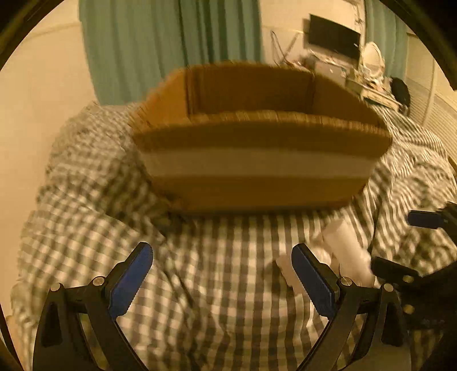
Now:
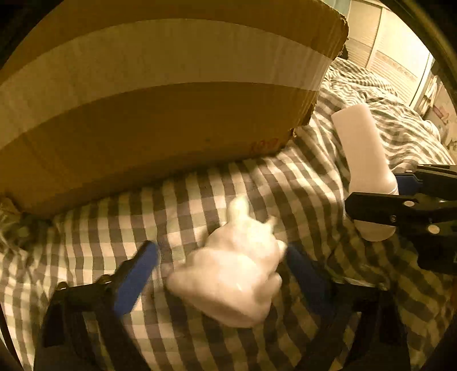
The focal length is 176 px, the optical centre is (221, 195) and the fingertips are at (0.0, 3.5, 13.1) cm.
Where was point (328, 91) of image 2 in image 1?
[382, 162]
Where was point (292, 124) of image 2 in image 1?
[352, 193]
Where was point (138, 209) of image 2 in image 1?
[261, 226]
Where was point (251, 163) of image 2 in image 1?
[325, 213]
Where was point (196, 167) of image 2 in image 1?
[296, 211]
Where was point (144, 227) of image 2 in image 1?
[263, 236]
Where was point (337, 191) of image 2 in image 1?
[370, 237]
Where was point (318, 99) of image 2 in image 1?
[374, 170]
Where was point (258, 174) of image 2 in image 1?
[328, 220]
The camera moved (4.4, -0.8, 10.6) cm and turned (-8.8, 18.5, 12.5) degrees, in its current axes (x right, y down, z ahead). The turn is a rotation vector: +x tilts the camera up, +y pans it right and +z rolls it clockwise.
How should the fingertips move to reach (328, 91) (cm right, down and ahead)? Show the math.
Same point in image 1: (382, 162)
Lens distortion: too large to triangulate
Estimated depth ≈ 18.8 cm
Right of the camera ≈ 15.6 cm
Down from the camera ≈ -15.2 cm
Offset = (right, down, depth) − fingertips = (15.6, -15.2, 18.8) − (0.0, 3.5, 13.1) = (15.6, -18.7, 5.7) cm
Between the fingers? no
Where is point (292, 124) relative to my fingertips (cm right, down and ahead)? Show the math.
Same point in image 1: (352, 193)
Lens distortion: too large to triangulate
Estimated depth ≈ 12.7 cm
Right of the camera ≈ 5.8 cm
Down from the camera ≈ -5.8 cm
Offset = (right, down, depth) − fingertips = (5.8, -5.8, 12.7) − (0.0, 3.5, 13.1) = (5.8, -9.3, -0.4) cm
Between the fingers? no
